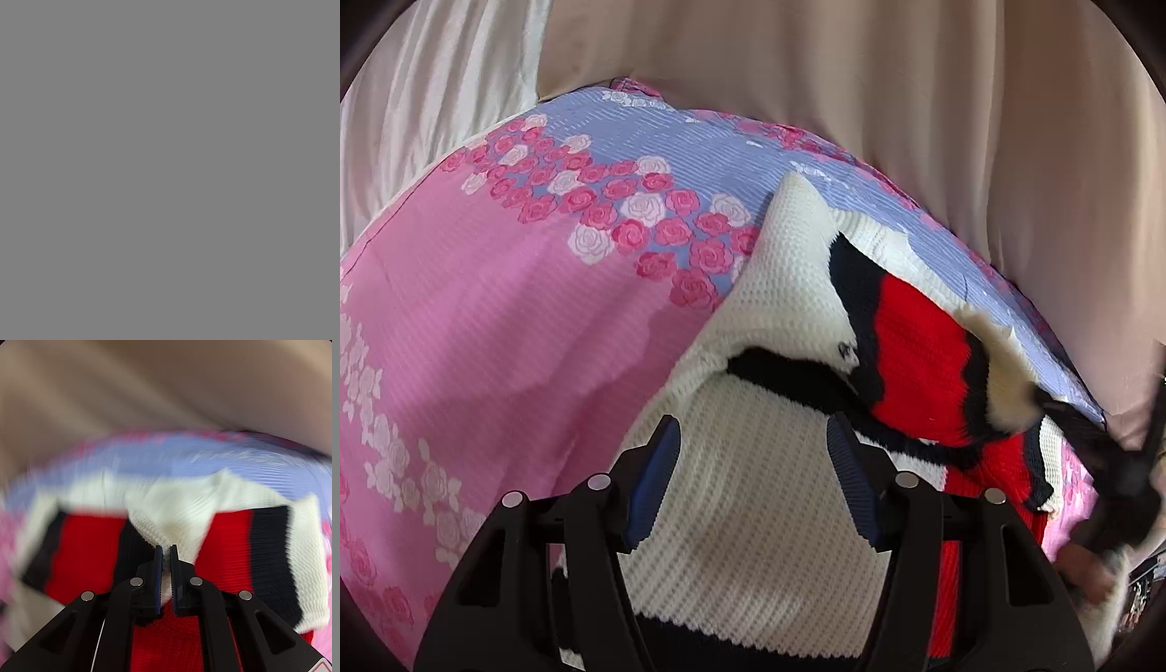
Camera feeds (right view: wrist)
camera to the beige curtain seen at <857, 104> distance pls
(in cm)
32
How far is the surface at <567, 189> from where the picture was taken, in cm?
21
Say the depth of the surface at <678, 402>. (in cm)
16
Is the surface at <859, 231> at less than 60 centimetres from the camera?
yes
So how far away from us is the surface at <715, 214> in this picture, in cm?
25
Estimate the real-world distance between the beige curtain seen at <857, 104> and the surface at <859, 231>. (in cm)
22
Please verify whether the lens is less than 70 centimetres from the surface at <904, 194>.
yes
